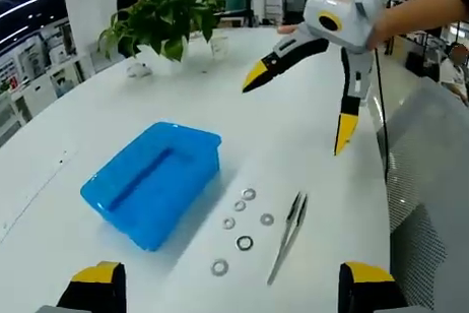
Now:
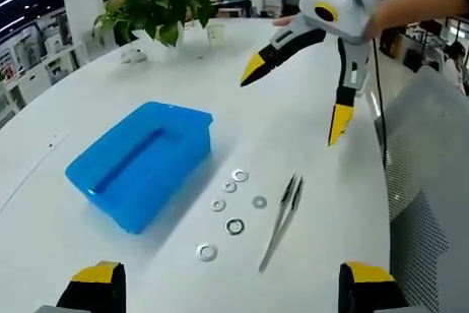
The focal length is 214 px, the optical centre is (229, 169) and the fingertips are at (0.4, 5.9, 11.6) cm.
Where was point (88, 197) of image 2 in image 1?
[104, 216]
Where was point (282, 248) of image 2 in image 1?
[288, 262]
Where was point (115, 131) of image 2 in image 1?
[126, 151]
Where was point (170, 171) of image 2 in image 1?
[181, 190]
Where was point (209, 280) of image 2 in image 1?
[222, 294]
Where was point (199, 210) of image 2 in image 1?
[210, 228]
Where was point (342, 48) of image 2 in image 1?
[346, 57]
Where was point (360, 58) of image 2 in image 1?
[364, 67]
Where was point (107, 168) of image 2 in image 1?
[120, 187]
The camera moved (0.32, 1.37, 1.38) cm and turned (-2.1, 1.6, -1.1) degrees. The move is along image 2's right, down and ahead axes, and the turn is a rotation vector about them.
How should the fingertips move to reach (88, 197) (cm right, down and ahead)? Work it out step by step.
Same point in image 1: (104, 216)
Lens distortion: too large to triangulate
Depth: about 17.5 cm
Right of the camera: about -13.8 cm
Down from the camera: about 2.8 cm
Offset = (right, down, depth) - fingertips = (-13.8, 2.8, 17.5) - (0.4, 5.9, 11.6) = (-14.2, -3.1, 5.9) cm
Between the fingers? no
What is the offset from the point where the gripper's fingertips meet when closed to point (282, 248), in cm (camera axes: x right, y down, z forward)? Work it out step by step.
Same point in image 1: (288, 262)
Lens distortion: too large to triangulate
Depth: about 18.9 cm
Right of the camera: about 5.0 cm
Down from the camera: about 7.5 cm
Offset = (right, down, depth) - fingertips = (5.0, 7.5, 18.9) - (0.4, 5.9, 11.6) = (4.6, 1.6, 7.3) cm
Between the fingers? no
